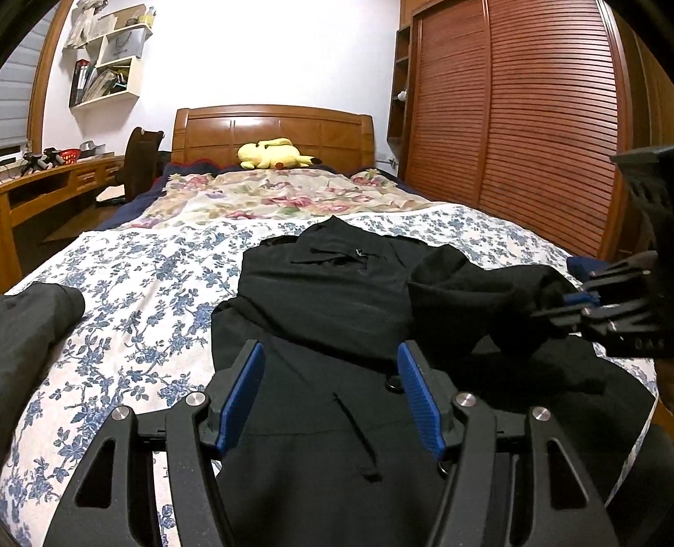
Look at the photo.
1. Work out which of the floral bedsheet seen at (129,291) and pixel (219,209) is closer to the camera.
the floral bedsheet seen at (129,291)
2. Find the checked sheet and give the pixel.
not in view
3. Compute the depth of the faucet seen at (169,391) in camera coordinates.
no faucet visible
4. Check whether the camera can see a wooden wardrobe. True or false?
true
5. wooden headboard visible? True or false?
true
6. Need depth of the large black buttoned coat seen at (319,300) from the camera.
34.9 cm
